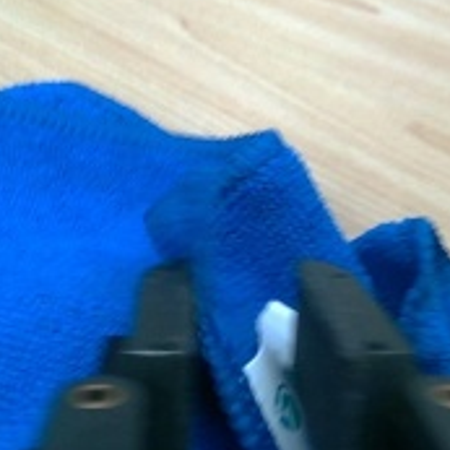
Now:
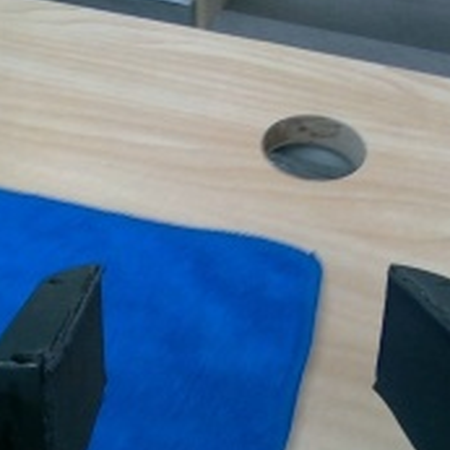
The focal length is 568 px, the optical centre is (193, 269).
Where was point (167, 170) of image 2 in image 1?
out of view
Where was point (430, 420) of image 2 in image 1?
on the gripper
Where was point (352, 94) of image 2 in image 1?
out of view
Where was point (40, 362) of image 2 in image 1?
on the gripper
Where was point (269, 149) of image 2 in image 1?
out of view
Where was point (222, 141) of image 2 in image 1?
out of view
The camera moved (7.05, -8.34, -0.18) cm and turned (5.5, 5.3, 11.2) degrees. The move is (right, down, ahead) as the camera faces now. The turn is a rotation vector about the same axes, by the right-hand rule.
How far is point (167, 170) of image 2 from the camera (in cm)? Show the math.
Match in image 1: out of view, so can't triangulate
Depth by eye: about 26.4 cm
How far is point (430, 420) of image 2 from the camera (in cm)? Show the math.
Match in image 1: it moves with the camera, so can't triangulate
Depth by eye: about 8.6 cm
